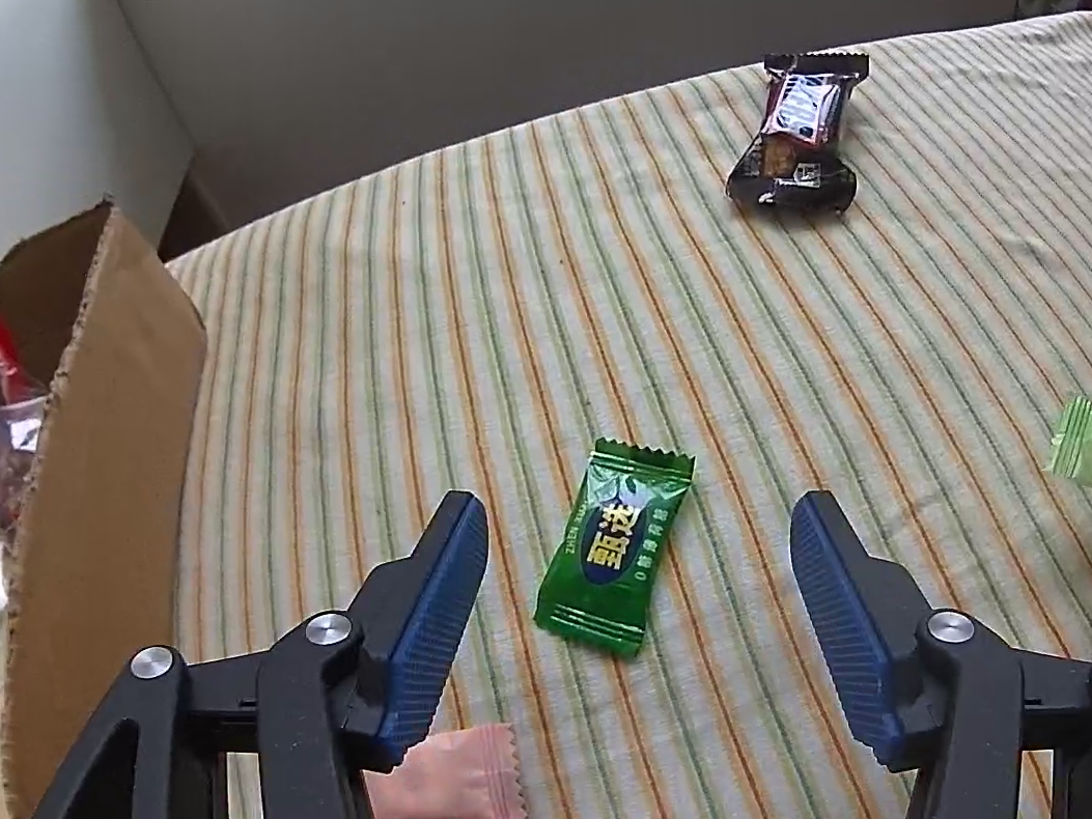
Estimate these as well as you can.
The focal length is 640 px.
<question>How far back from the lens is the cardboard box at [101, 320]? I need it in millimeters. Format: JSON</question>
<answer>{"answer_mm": 125}</answer>
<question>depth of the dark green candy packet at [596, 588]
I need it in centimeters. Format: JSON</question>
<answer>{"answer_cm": 13.0}</answer>
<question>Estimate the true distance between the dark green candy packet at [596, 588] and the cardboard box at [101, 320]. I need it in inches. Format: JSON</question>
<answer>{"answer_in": 5.8}</answer>
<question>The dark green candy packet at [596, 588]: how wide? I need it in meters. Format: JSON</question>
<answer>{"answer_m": 0.022}</answer>
